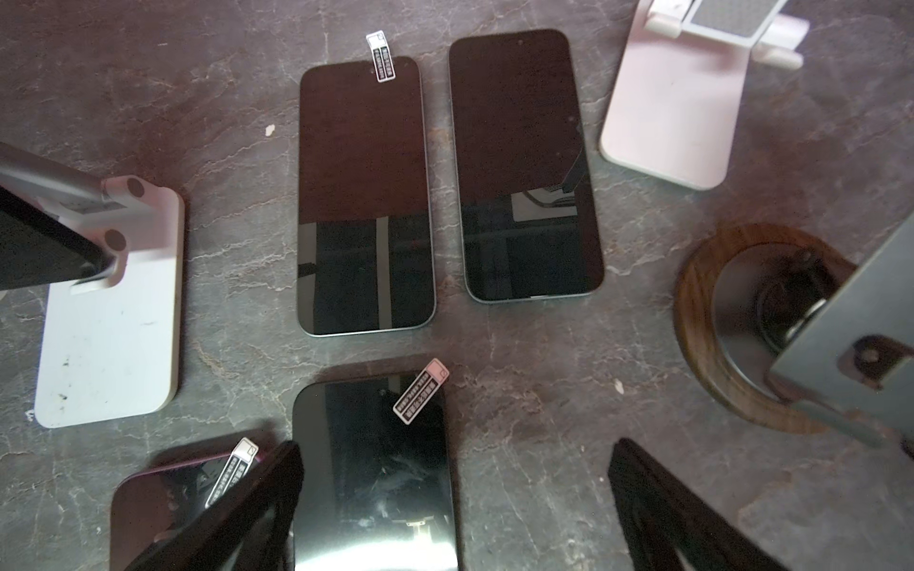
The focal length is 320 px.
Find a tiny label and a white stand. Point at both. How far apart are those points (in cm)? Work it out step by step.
Tiny label: at (417, 395), depth ≈ 14.8 cm
White stand: at (112, 319), depth ≈ 16.1 cm
Offset in the image plane ≈ 15.8 cm
Depth offset = 16.1 - 14.8 = 1.3 cm
Total distance = √(offset in the image plane² + depth offset²) = √(15.8² + 1.3²) = 15.9 cm
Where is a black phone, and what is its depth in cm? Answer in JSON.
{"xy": [376, 500], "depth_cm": 14.3}
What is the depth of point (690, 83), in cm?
17.8
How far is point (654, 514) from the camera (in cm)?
7.4
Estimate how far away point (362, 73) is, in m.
0.185
